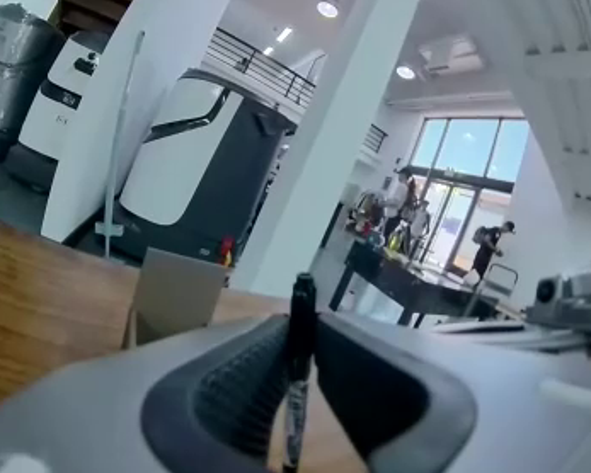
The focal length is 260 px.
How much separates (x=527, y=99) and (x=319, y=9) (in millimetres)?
5165

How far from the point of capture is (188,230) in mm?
1248

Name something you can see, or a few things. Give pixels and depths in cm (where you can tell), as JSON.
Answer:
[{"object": "thin black pen", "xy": [298, 363]}, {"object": "holder", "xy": [174, 298], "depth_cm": 24.3}]

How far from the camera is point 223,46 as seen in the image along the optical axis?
16.592ft

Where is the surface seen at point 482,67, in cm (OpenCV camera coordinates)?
(453.9, -382.1, 444.7)

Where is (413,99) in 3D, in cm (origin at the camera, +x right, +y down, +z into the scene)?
(349.9, -390.6, 642.3)

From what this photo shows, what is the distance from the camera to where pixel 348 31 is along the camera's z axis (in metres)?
0.931

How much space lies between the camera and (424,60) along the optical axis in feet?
17.339

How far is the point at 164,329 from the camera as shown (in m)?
0.244

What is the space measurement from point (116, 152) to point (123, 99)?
0.211 m

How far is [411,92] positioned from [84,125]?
8054mm

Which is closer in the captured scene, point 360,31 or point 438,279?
point 360,31

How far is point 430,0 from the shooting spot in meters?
3.470

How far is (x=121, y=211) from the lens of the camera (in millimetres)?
1185

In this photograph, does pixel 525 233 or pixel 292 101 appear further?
pixel 292 101

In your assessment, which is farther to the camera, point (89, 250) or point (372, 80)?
point (89, 250)

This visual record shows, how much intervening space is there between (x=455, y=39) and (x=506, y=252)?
15.711 feet

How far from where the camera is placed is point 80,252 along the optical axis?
15.72 inches
